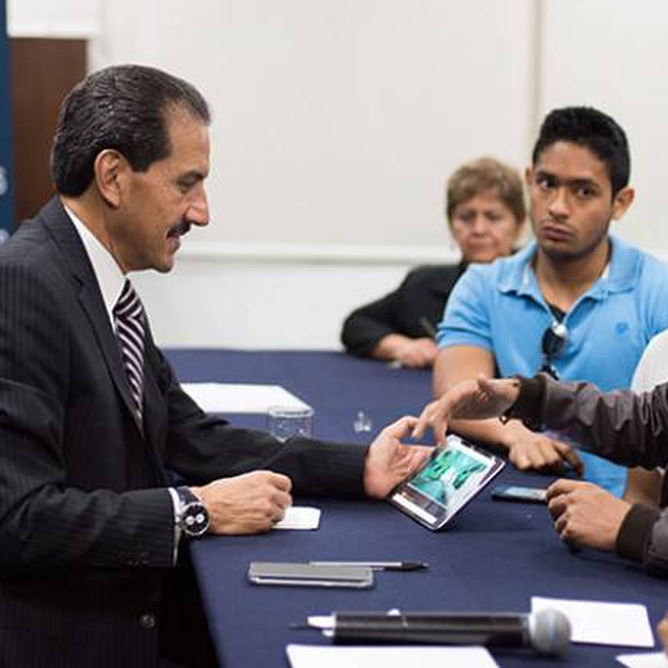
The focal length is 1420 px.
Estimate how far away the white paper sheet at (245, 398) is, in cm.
383.6
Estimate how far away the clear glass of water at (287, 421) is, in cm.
325.2
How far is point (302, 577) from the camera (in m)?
2.125
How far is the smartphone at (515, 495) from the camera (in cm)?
270.9
